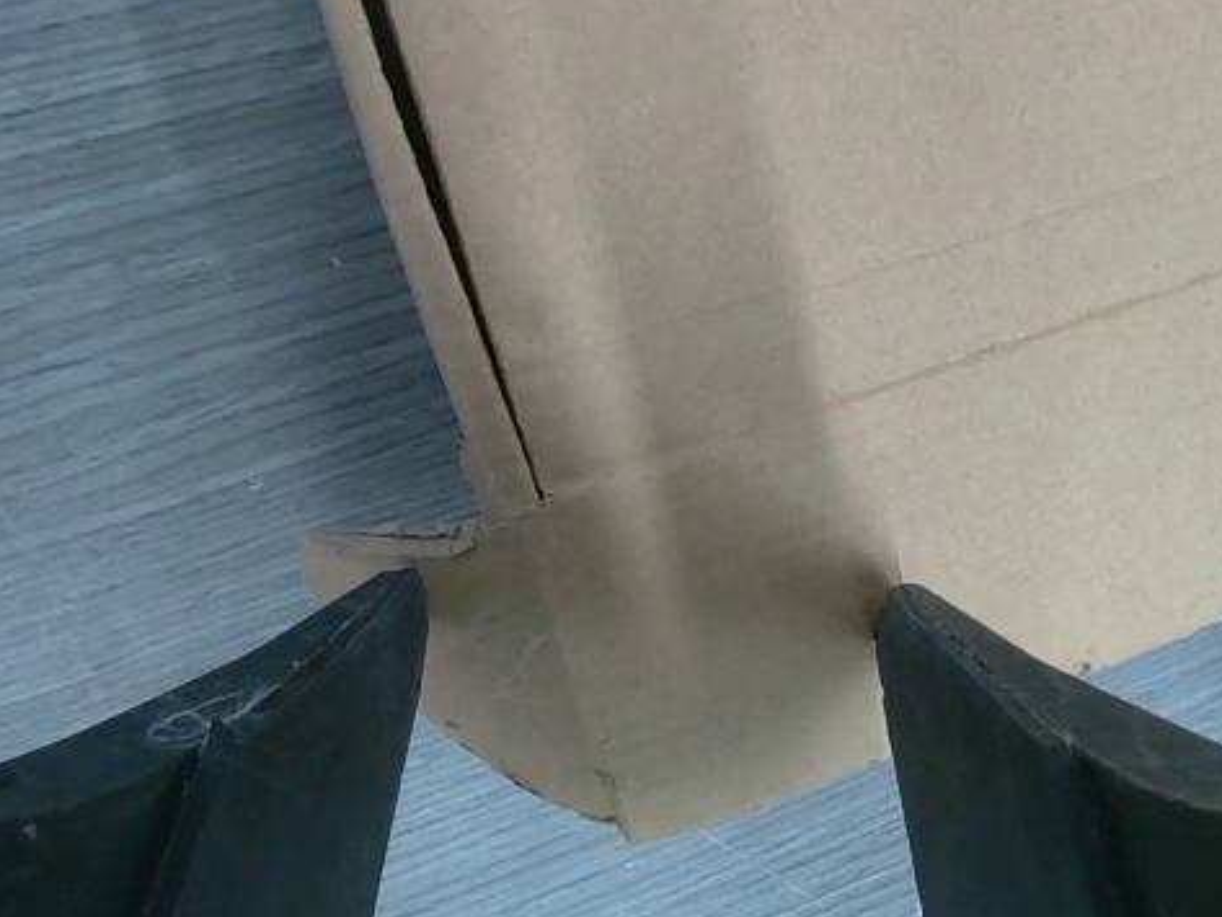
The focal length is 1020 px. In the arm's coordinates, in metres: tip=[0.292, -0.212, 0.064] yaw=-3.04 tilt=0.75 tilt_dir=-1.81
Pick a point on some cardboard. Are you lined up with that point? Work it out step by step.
Cardboard: at (975, 223)
Going straight down, the gripper lands at: (641, 587)
Gap right in the picture ≈ 0.046 m
Gap up in the picture ≈ 0.053 m
Picture right, in the arm's axes = (cos(yaw), sin(yaw)) = (cos(-3.04), sin(-3.04)) = (-0.995, -0.101)
Picture up, in the arm's axes = (-sin(yaw), cos(yaw)) = (0.101, -0.995)
Move = gap right × picture right + gap up × picture up = 0.046 × (-0.995, -0.101) + 0.053 × (0.101, -0.995) = (-0.040, -0.057) m
New position = tip + move = (0.292, -0.212) + (-0.040, -0.057) = (0.252, -0.269) m
Distance to move = √((-0.040)² + (-0.057)²) = 0.070 m
Lined up (within 0.02 m)? 0.070 ≥ 0.02, so no
